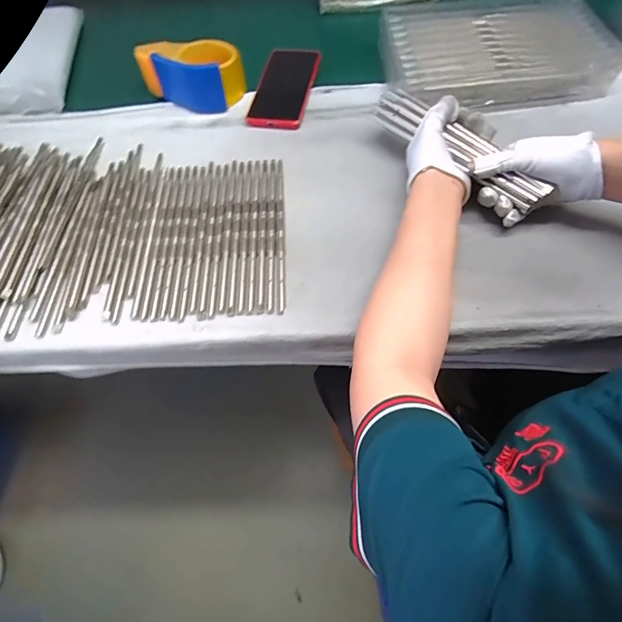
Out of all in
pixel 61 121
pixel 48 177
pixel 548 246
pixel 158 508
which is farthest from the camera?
pixel 158 508

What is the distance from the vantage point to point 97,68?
611 mm

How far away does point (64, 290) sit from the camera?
1.325 ft

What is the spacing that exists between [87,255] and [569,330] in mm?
508

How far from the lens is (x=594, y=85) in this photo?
476mm

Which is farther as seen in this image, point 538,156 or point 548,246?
point 548,246

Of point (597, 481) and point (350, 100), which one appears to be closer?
point (597, 481)

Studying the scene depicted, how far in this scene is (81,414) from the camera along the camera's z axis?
41.94 inches

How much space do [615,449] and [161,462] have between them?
1.09 meters

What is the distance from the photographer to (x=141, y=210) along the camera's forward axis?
44.4 cm

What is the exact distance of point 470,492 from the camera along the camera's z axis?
20.1cm

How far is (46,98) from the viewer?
51.6 centimetres

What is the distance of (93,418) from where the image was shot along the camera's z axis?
3.509 ft

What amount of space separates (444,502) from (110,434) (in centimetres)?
111.2

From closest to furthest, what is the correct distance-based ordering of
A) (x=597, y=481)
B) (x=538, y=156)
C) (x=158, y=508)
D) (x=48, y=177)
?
(x=597, y=481) < (x=538, y=156) < (x=48, y=177) < (x=158, y=508)

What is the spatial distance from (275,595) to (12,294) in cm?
90.5

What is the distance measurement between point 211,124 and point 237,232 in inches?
7.77

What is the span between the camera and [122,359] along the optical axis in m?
0.40

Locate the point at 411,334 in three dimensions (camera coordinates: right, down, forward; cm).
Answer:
(8.7, 2.0, 32.5)

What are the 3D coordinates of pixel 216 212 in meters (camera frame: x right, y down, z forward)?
(-0.110, -0.115, 0.438)

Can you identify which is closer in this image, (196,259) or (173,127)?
(196,259)

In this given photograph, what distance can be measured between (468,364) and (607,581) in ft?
0.93

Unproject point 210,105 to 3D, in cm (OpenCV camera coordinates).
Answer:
(-14.0, -28.7, 52.5)
